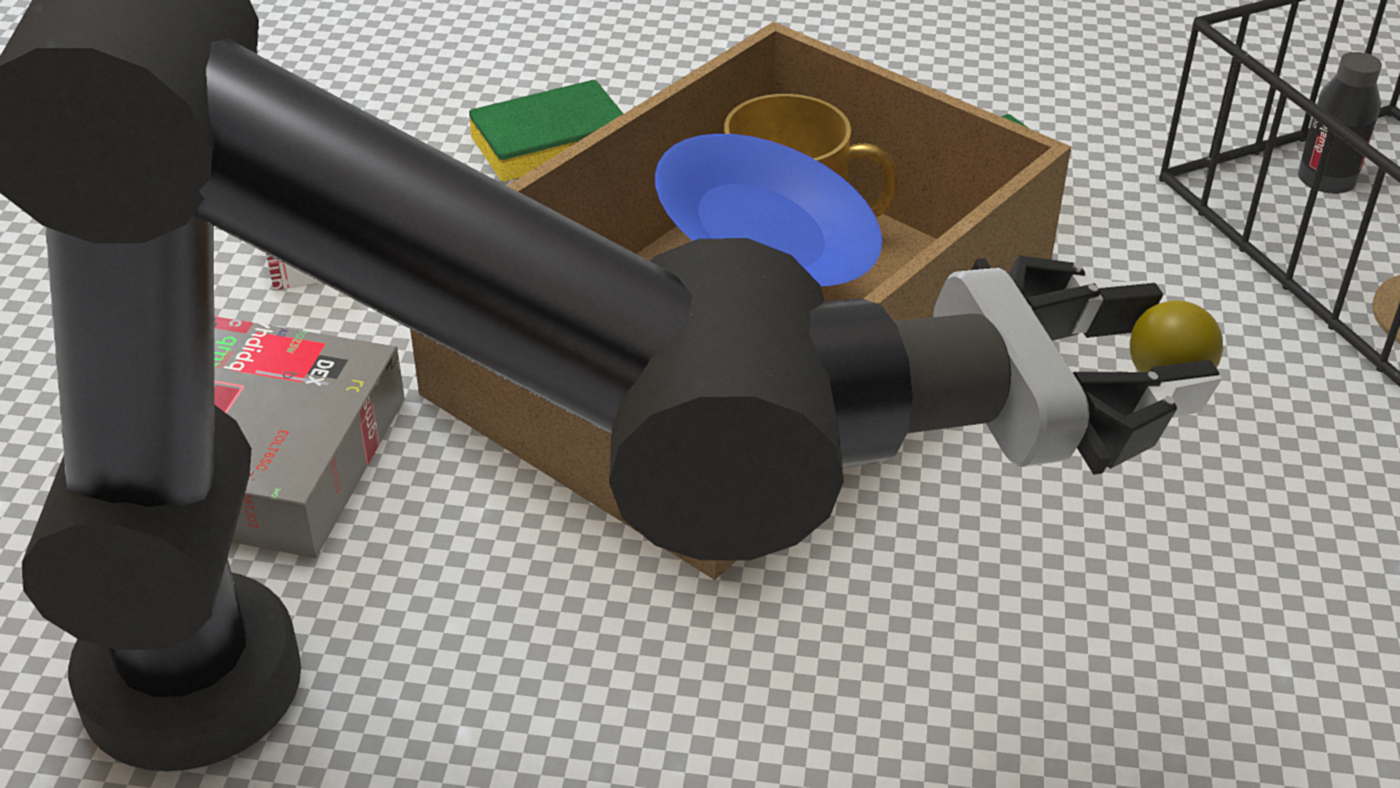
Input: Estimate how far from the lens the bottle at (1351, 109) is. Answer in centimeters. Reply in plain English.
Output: Seen from the camera, the bottle at (1351, 109) lies at a depth of 130.5 centimeters.
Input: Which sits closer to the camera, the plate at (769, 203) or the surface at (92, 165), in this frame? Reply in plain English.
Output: Between the plate at (769, 203) and the surface at (92, 165), the lens is nearest to the surface at (92, 165).
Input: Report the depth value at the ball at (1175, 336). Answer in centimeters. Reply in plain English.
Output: The range from the camera to the ball at (1175, 336) is 79.9 centimeters.
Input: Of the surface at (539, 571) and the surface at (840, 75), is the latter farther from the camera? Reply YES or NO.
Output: YES
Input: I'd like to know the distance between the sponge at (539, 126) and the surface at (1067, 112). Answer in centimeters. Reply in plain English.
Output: The actual distance between the sponge at (539, 126) and the surface at (1067, 112) is close to 43.8 centimeters.
